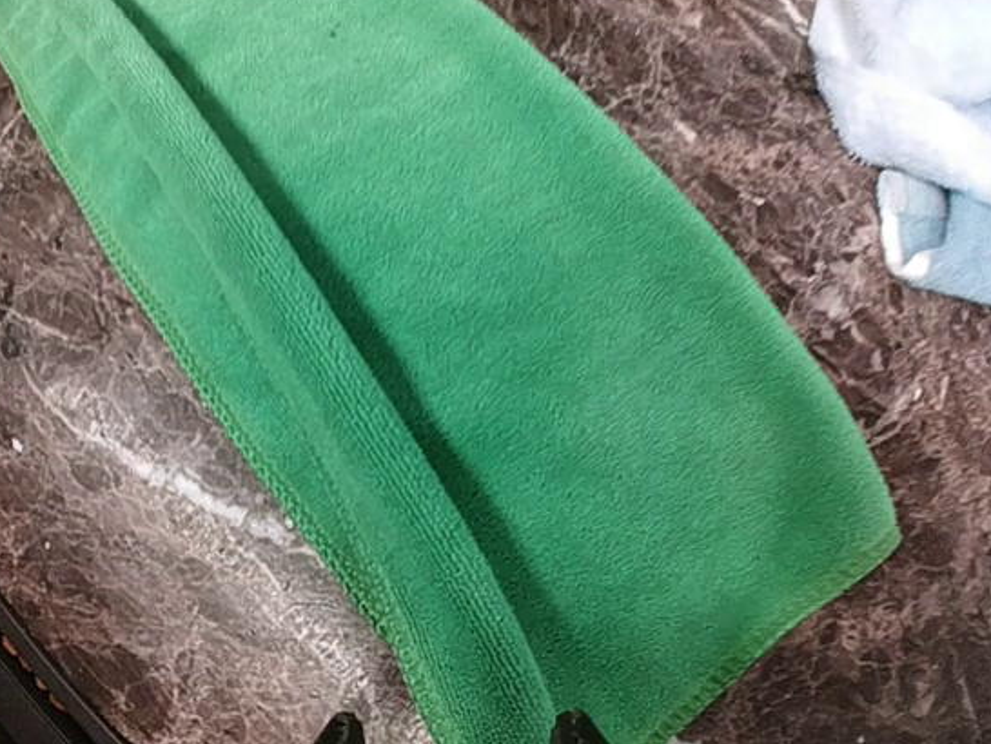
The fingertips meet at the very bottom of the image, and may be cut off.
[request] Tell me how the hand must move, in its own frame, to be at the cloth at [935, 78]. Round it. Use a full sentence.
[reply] In the end effector's own frame, reaching the cloth at [935, 78] takes a move of 6 inches to the right, 5 inches up and 5 inches forward.
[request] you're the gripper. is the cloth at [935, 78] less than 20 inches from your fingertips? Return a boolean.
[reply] true
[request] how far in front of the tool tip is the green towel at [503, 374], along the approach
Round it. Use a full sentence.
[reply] Looking down the gripper's axis, the fingertips are behind the green towel by 3 inches.
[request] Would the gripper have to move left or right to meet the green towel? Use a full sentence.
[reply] Horizontally, the green towel is offset from the gripper to the right.
